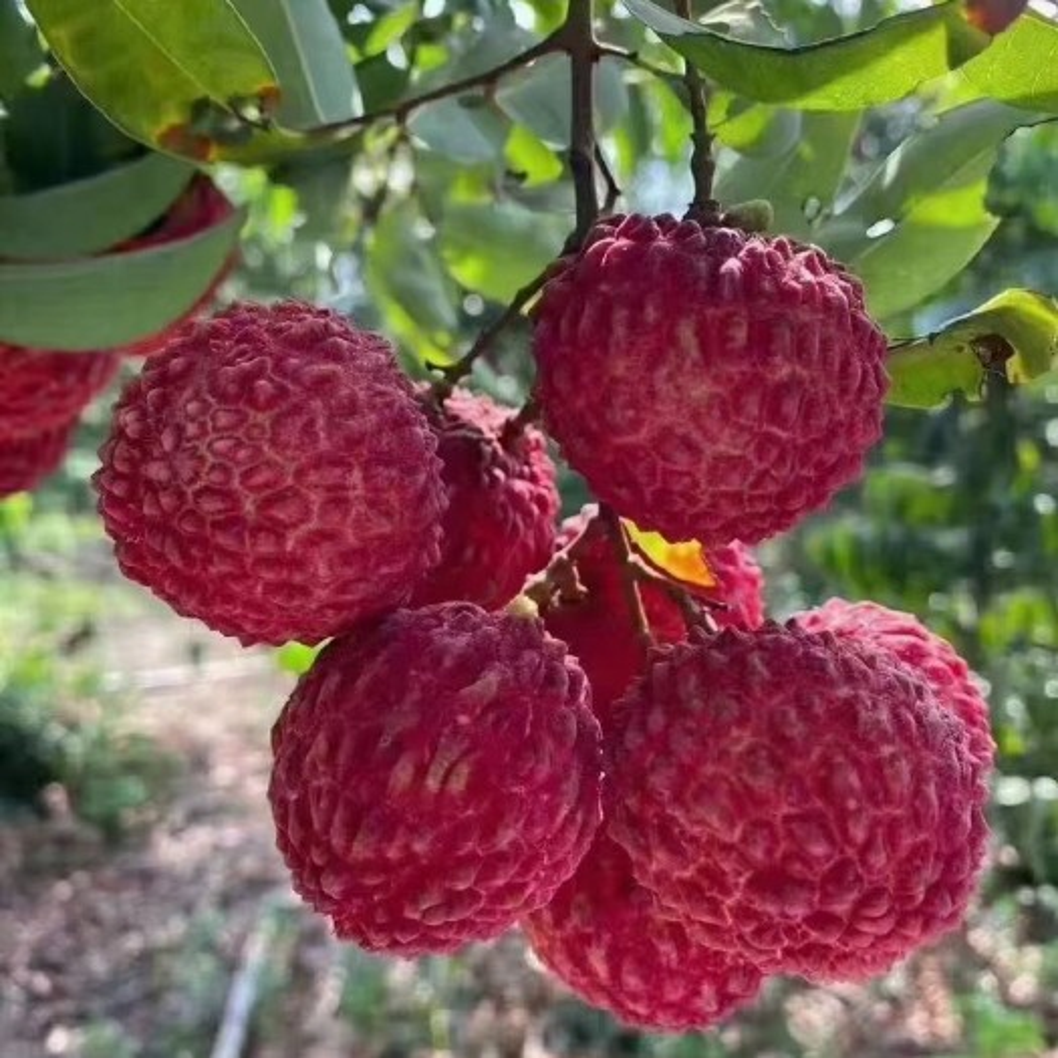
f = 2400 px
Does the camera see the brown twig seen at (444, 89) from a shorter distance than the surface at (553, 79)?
Yes.
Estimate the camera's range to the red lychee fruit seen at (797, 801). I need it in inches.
Depth: 8.9 in.
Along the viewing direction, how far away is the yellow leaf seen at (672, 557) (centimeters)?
It's about 26.1 cm away.
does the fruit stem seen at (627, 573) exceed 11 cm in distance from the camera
Yes.
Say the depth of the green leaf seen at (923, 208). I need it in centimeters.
26.8 cm or so.
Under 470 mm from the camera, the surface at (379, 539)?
Yes.
